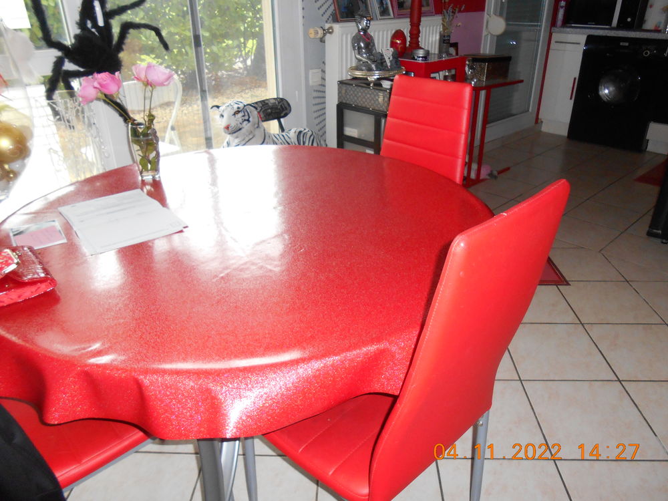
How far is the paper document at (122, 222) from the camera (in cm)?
123.0
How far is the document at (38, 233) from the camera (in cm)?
109.9
